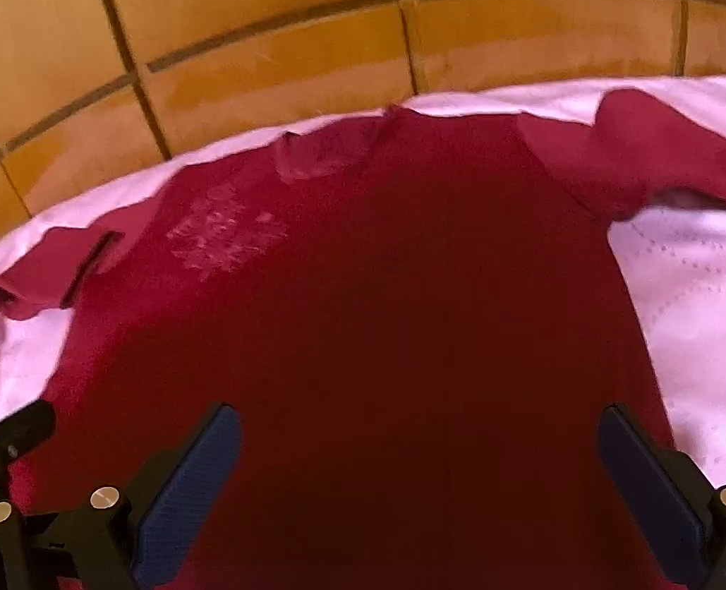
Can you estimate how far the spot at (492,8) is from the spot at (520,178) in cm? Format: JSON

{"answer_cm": 26.7}

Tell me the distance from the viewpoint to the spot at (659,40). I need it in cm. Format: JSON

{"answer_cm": 38.4}

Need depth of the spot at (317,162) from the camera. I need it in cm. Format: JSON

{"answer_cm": 37.2}

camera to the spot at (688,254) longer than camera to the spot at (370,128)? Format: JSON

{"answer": false}

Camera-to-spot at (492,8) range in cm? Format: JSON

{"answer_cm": 40.5}

